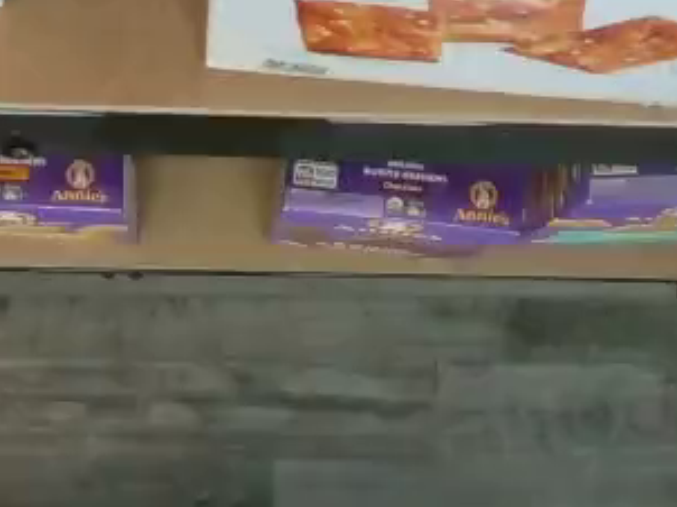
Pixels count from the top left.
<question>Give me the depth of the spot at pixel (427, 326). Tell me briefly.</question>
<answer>That's 40.9 in.</answer>
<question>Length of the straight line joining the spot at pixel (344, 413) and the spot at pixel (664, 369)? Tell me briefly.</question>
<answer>The distance is about 9.6 in.</answer>
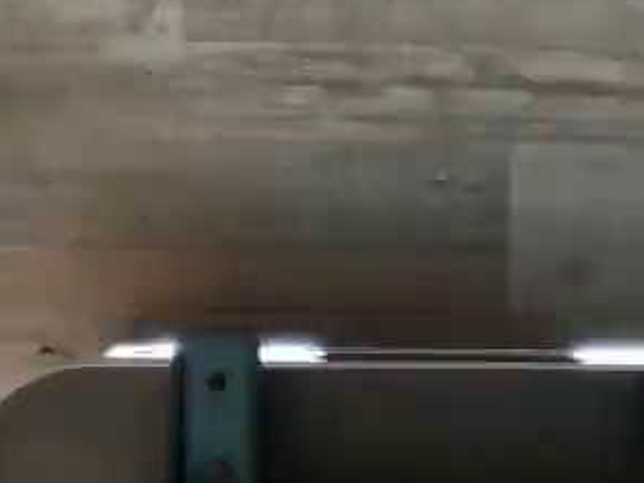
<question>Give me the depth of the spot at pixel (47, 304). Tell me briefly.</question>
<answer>That's 39.7 in.</answer>
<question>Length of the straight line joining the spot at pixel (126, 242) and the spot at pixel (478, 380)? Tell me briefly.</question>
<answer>The distance is about 16.2 in.</answer>
